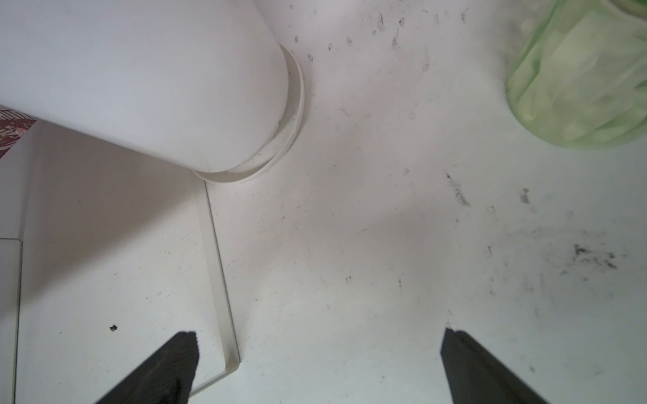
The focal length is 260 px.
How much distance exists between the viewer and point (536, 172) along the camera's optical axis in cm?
14.7

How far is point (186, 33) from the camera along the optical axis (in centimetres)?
10.0

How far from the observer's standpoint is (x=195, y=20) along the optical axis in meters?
0.101

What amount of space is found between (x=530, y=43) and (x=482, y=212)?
84mm

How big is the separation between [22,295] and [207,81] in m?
0.376

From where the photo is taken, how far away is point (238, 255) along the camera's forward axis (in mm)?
205

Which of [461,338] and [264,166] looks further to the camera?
[264,166]

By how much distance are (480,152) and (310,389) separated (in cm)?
17.4

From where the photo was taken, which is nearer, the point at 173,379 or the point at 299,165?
the point at 173,379

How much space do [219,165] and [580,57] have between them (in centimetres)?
19.1

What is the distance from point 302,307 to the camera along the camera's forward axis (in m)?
0.180

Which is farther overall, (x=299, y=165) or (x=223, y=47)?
(x=299, y=165)

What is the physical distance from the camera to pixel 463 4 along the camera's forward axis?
177 millimetres

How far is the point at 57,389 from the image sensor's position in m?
0.249

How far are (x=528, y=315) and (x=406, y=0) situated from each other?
0.208 meters

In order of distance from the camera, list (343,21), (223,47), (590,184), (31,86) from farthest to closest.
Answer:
(343,21), (590,184), (223,47), (31,86)

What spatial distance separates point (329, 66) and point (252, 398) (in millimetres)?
235

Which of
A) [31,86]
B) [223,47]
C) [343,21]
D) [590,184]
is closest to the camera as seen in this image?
[31,86]

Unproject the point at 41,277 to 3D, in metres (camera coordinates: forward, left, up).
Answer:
(0.290, 0.319, -0.079)

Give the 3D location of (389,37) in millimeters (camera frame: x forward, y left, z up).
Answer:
(192, -48, 114)

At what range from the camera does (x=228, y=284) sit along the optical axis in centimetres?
20.3

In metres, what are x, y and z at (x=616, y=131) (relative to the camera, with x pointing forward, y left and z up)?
(0.125, -0.138, 0.031)

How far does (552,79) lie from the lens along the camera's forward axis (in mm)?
121
